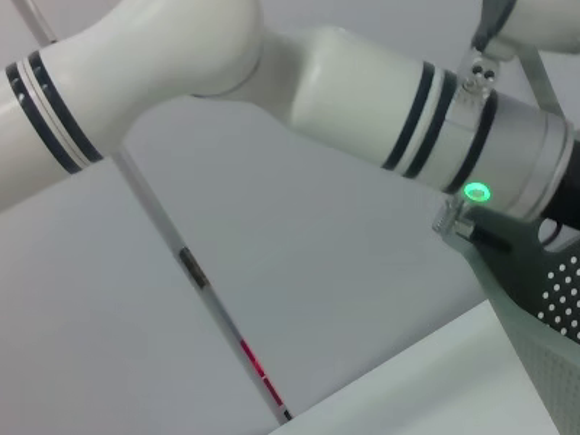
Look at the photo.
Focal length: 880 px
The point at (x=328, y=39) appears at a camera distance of 0.457 m.
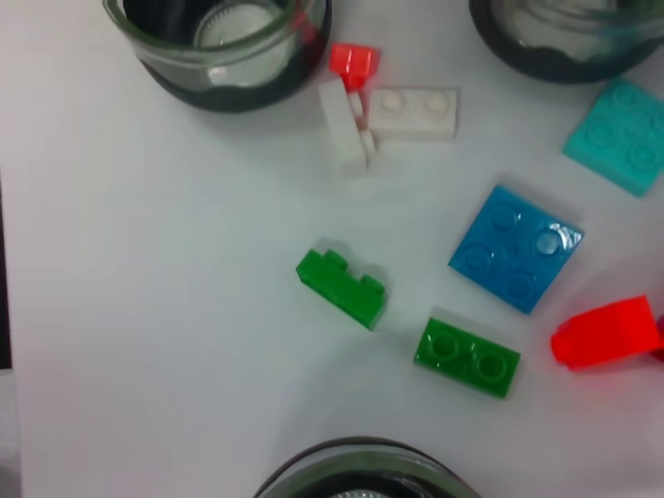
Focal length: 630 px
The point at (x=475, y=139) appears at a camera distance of 0.229 m.
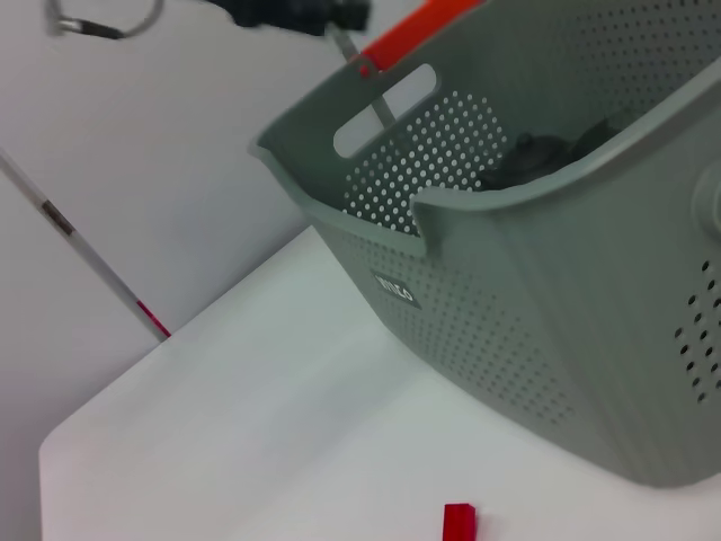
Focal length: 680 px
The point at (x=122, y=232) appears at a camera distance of 0.794 m.
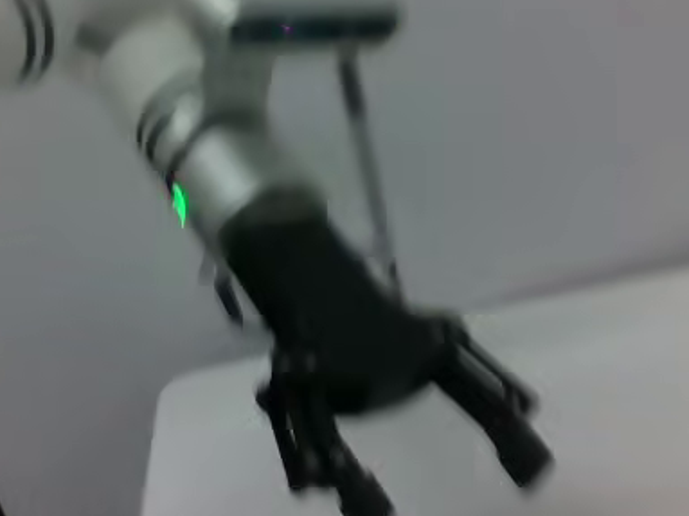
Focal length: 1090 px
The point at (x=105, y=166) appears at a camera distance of 0.774 m.
